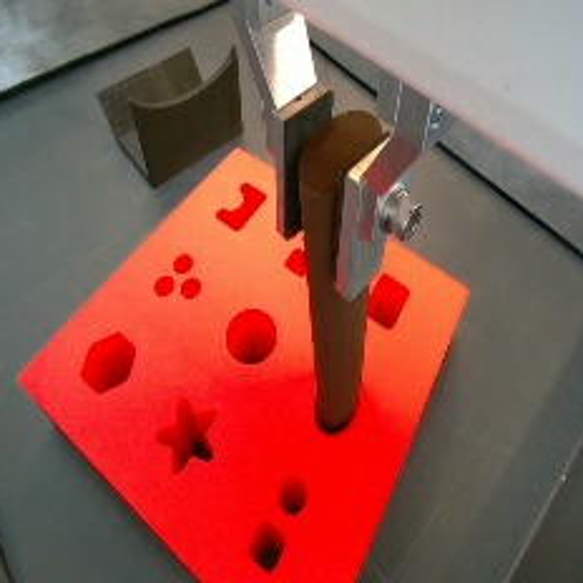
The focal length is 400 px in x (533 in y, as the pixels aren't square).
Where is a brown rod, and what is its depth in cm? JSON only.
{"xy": [337, 322], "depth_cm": 17.0}
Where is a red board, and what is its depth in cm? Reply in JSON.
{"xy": [187, 380], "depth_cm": 25.7}
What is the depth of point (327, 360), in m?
0.192
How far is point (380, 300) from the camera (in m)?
0.315
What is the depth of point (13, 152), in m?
0.437
